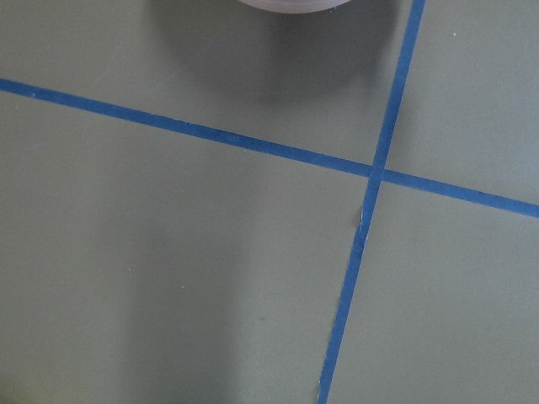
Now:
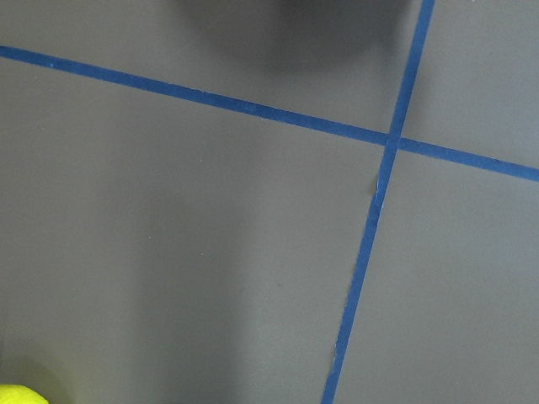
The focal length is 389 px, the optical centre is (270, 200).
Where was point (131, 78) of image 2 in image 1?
[114, 108]
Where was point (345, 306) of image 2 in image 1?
[330, 341]
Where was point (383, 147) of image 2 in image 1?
[367, 179]
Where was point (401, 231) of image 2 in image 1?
[386, 264]
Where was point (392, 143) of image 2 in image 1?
[375, 175]
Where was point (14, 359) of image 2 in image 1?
out of view
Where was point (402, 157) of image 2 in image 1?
[386, 189]
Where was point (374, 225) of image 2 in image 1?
[358, 258]
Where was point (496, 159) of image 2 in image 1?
[480, 191]
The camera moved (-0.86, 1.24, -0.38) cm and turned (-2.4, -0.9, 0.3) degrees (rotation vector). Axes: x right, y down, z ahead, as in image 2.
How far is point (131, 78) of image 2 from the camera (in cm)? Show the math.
In image 1: (114, 108)
Lens distortion: small
Corrected for the turn = (114, 108) rotated by (2.4, 0.9, -0.3) degrees = (119, 92)
Shift in y = 92 − 78 = 14 px
Pixels from centre = 92 − 200 = -108 px
Depth = (focal length × move down − pixels from centre × move ahead) / shift = (389 × 1.24 − (-108) × (-0.38)) / 14 = (482.36 − 41.04) / 14 = 441.32 / 14 = 31.5 cm
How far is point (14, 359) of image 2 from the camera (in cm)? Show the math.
In image 1: out of view, so can't triangulate
Depth by eye ≈ 33.8 cm
